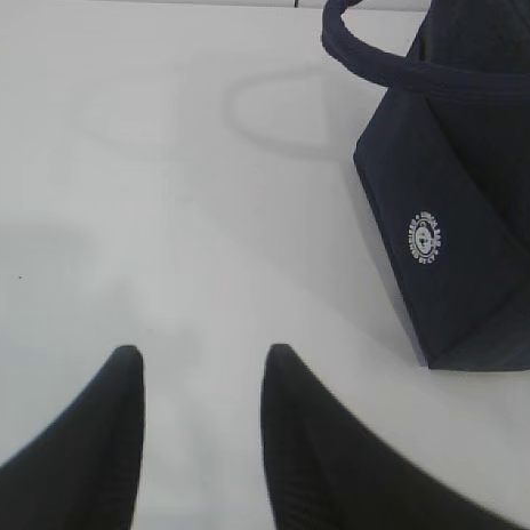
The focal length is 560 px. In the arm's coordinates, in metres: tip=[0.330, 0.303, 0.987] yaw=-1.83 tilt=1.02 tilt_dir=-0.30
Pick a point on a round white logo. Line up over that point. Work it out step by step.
Round white logo: pixel (427, 237)
Going straight down, the gripper lands at: (174, 527)
Gap right in the image ≈ 0.118 m
Gap up in the image ≈ 0.120 m
Image right, in the arm's axes = (cos(yaw), sin(yaw)) = (cos(-1.83), sin(-1.83)) = (-0.256, -0.967)
Image up, in the arm's axes = (-sin(yaw), cos(yaw)) = (0.967, -0.256)
Move = gap right × image right + gap up × image up = 0.118 × (-0.256, -0.967) + 0.120 × (0.967, -0.256) = (0.086, -0.145) m
Goal = tip + move = (0.330, 0.303) + (0.086, -0.145) = (0.416, 0.158) m
Length of the move = √(0.086² + (-0.145)²) = 0.169 m
Lined up before the move (within 0.02 m)? 0.169 ≥ 0.02, so no
